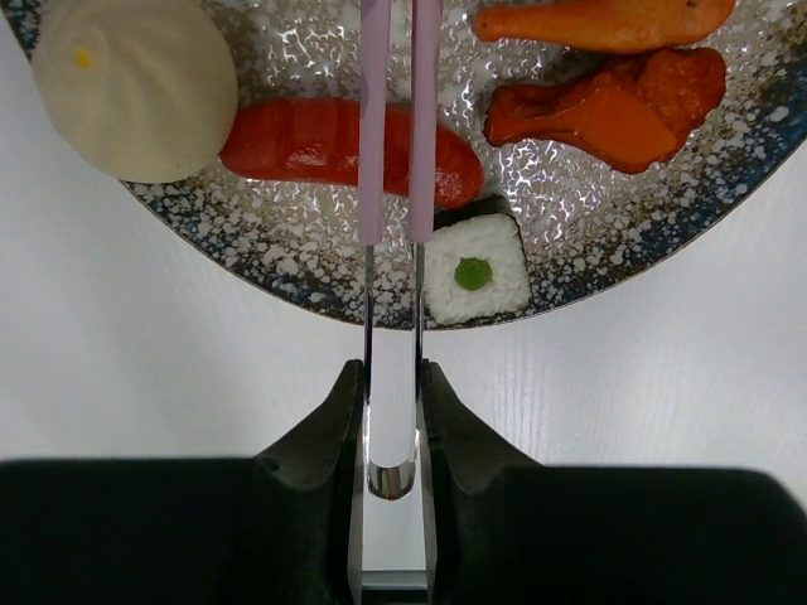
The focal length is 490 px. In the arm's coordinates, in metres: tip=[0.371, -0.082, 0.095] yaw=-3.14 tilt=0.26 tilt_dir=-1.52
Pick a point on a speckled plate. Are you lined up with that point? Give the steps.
Speckled plate: pixel (598, 226)
Spot straight below the gripper: (403, 252)
Offset right in the image ≈ 0.078 m
Offset up in the image ≈ 0.016 m
Image right, in the arm's axes = (cos(yaw), sin(yaw)) = (cos(-3.14), sin(-3.14)) = (-1.000, -0.002)
Image up, in the arm's axes = (-sin(yaw), cos(yaw)) = (0.002, -1.000)
Move = offset right × image right + offset up × image up = 0.078 × (-1.000, -0.002) + 0.016 × (0.002, -1.000) = (-0.078, -0.016) m
New position = tip + move = (0.371, -0.082) + (-0.078, -0.016) = (0.293, -0.098) m
Distance to move = √((-0.078)² + (-0.016)²) = 0.080 m
Lined up (within 0.02 m)? 0.080 ≥ 0.02, so no
